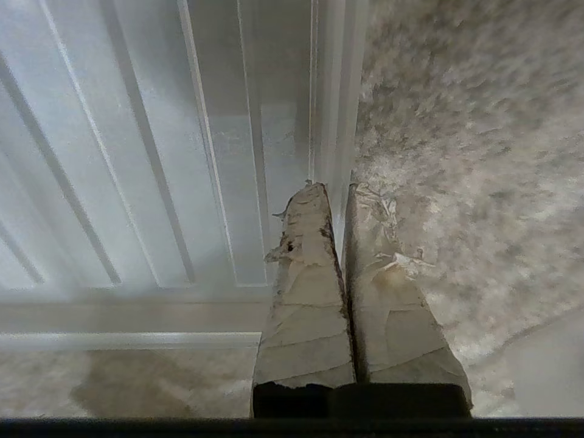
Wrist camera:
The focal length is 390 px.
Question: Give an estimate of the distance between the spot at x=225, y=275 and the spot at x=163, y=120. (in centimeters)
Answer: 8.7 cm

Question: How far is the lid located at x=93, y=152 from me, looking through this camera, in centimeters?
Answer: 14.8 cm

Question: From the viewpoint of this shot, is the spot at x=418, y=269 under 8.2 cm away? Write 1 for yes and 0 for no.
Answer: 0

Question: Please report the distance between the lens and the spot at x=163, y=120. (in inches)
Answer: 5.4 in

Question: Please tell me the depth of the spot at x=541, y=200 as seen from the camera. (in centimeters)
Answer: 16.3 cm

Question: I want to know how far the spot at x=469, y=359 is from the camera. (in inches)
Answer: 9.8 in

